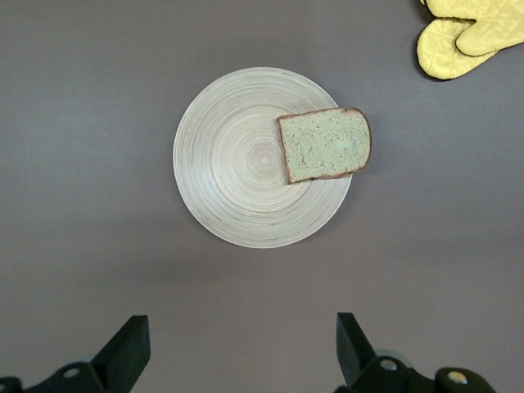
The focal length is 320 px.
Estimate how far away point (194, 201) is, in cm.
55.8
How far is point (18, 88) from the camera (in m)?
0.564
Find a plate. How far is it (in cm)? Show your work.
Position in the image: (228, 155)
Opposite edges: (242, 69), (276, 246)
Apparent size = √((276 − 242)² + (246 − 69)²) = 180 px
Physical size ≈ 30.8 cm
Distance from the camera = focal length × physical size ÷ apparent size = 320 × 30.8 ÷ 180 = 54.8 cm
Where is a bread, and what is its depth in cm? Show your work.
Position in the image: (326, 142)
Opposite edges: (283, 150), (370, 137)
Apparent size = √((370 − 283)² + (150 − 137)²) = 88 px
Physical size ≈ 14.0 cm
Distance from the camera = focal length × physical size ÷ apparent size = 320 × 14.0 ÷ 88 = 50.9 cm
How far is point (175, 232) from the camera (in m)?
0.591
